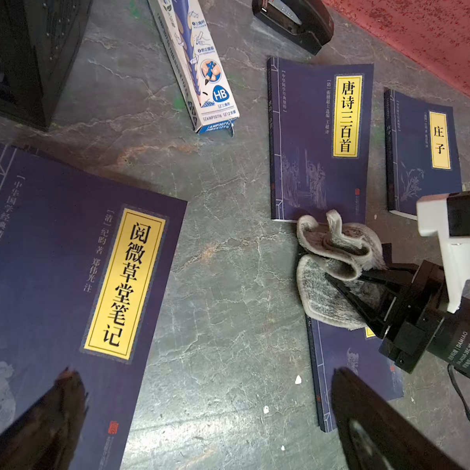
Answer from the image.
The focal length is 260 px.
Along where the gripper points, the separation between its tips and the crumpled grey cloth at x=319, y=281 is 18.3 centimeters.
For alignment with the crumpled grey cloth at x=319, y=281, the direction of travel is right.
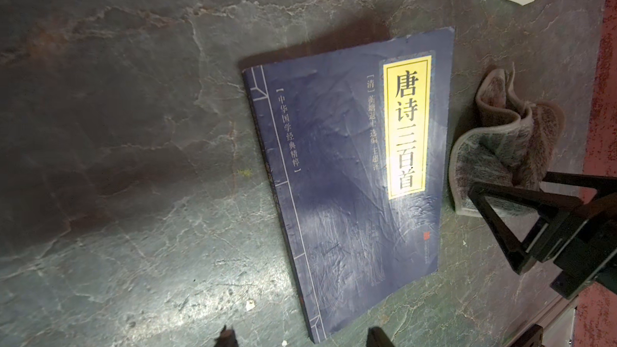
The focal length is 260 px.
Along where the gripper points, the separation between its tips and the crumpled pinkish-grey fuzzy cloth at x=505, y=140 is 18.6 centimeters.
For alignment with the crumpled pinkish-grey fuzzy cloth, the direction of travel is right.
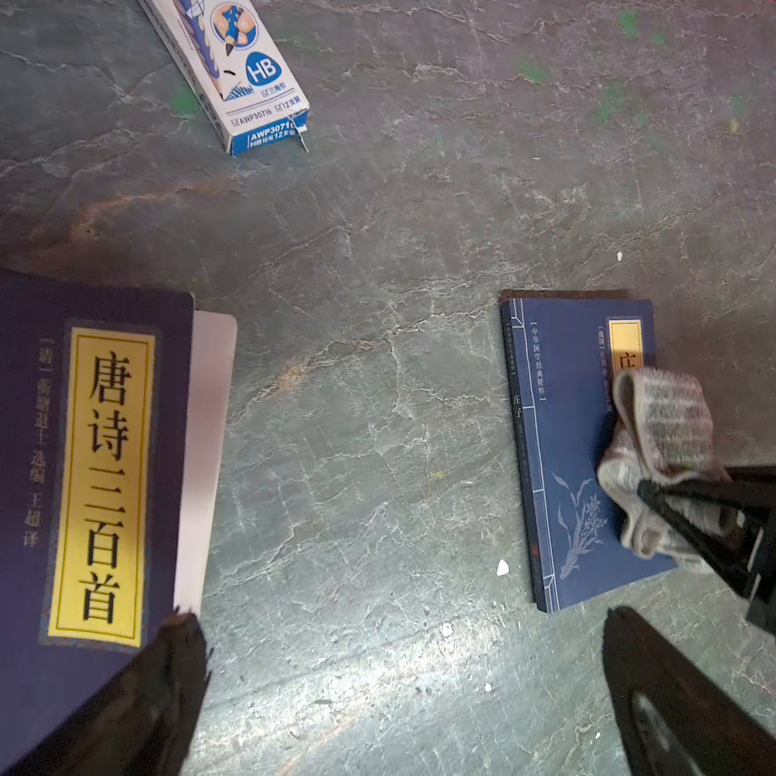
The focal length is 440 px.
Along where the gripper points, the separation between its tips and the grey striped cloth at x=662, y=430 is 18.2 centimeters.
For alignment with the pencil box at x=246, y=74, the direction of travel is left.
